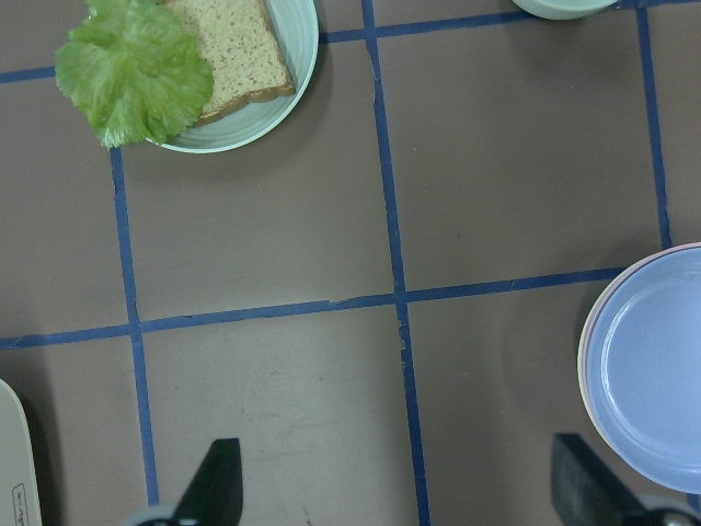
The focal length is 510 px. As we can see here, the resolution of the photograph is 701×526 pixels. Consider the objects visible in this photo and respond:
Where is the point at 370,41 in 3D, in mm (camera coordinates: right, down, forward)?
(16, -204, 463)

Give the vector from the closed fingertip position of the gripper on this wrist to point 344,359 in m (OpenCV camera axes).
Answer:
(-0.020, 0.028, 0.299)

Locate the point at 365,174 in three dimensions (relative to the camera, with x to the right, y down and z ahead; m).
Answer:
(0.011, -0.082, 0.462)

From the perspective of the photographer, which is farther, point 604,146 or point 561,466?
point 604,146

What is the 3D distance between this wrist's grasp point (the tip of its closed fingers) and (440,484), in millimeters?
335

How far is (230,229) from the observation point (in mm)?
463

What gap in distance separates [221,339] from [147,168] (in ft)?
0.560

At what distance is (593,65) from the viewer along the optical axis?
0.459 m

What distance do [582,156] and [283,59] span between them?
281 millimetres

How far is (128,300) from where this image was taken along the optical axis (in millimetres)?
464

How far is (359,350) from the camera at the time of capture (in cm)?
46.0

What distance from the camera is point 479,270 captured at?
0.459 meters

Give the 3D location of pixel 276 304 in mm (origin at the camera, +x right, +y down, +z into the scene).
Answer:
(-70, 35, 461)

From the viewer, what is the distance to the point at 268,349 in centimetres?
46.1

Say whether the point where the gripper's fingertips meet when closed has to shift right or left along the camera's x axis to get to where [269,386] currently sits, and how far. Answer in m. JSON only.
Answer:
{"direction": "left", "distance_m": 0.088}

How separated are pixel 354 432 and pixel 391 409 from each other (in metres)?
0.040

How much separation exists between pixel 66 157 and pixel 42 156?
23mm

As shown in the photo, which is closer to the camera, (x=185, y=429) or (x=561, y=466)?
(x=561, y=466)

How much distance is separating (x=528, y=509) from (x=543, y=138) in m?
0.334

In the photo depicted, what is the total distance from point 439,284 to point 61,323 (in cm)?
34.7

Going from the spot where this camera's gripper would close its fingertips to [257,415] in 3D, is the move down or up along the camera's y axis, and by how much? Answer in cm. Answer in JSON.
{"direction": "down", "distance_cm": 7.9}

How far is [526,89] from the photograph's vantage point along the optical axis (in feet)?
1.508

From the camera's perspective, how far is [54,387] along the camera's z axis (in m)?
0.464

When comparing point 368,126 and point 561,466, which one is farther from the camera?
point 368,126

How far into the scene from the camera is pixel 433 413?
458mm
